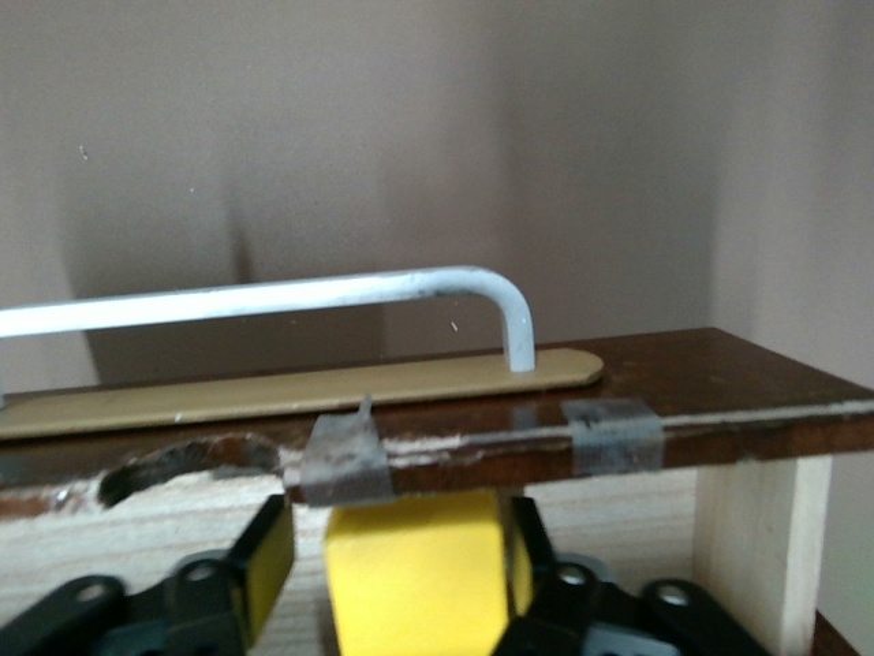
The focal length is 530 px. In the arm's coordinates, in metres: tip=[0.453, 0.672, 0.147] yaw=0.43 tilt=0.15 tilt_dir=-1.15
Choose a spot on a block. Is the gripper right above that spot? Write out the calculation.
Block: at (413, 566)
Where the gripper would land: (405, 522)
Gap right in the image ≈ 0.002 m
Gap up in the image ≈ -0.002 m
Image right, in the arm's axes = (cos(yaw), sin(yaw)) = (cos(0.43), sin(0.43)) = (0.909, 0.417)
Image up, in the arm's axes = (-sin(yaw), cos(yaw)) = (-0.417, 0.909)
Move = gap right * image right + gap up * image up = 0.002 * (0.909, 0.417) + (-0.002) * (-0.417, 0.909) = (0.003, -0.001) m
Goal = tip + move = (0.453, 0.672) + (0.003, -0.001) = (0.456, 0.671) m
Length of the move = sqrt(0.003^2 + (-0.001)^2) = 0.003 m
Lined up (within 0.02 m)? 0.003 < 0.02, so yes
